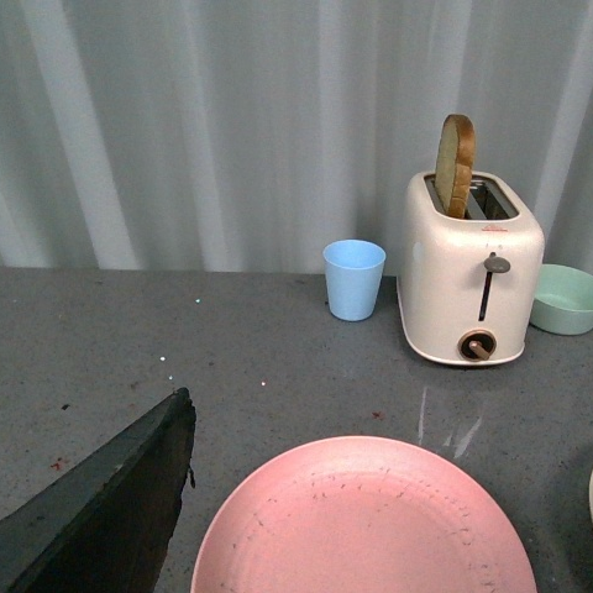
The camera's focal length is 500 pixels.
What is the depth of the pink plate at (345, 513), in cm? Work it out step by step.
Physical span ≈ 21.4 cm
Edge pixels: (216, 514), (504, 514)
Span in pixels = 504 − 216 = 288 px
Depth = focal length × physical span / span in pixels = 500 × 21.4 / 288 = 37.2 cm
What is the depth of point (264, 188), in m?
0.693
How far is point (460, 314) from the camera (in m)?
0.507
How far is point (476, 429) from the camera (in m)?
0.478
